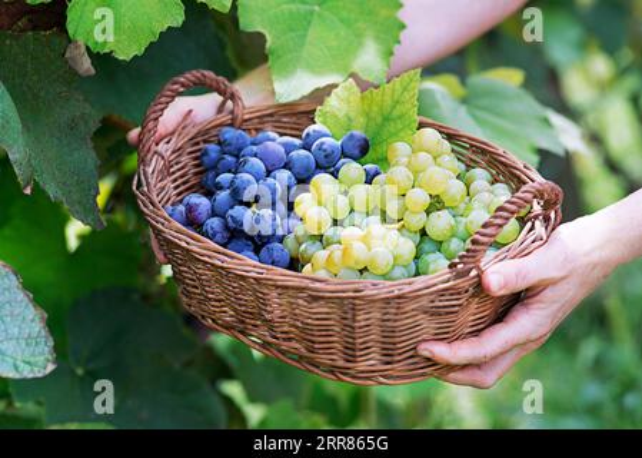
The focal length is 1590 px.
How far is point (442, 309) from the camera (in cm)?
139.3
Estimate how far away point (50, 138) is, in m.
1.532
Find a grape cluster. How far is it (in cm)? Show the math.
Position in the image: (395, 215)
Edge pixels: (283, 244), (506, 186)
Size in pixels = √((506 − 283)² + (244 − 186)²) = 230 px
Actual size ≈ 21.1 cm
Distance = focal length × actual size ÷ size in pixels = 1590 × 21.1 ÷ 230 = 145.9 cm
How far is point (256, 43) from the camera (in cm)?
191.0
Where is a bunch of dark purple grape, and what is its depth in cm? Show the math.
Position in the image: (263, 188)
Edge pixels: (189, 228), (361, 133)
Size in pixels = √((361 − 189)² + (228 − 133)²) = 196 px
Actual size ≈ 18.5 cm
Distance = focal length × actual size ÷ size in pixels = 1590 × 18.5 ÷ 196 = 150.1 cm
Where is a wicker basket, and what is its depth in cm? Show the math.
Position in the image: (326, 305)
Edge pixels: (140, 205), (506, 308)
Size in pixels = √((506 − 140)² + (308 − 205)²) = 380 px
Actual size ≈ 33.8 cm
Distance = focal length × actual size ÷ size in pixels = 1590 × 33.8 ÷ 380 = 141.4 cm
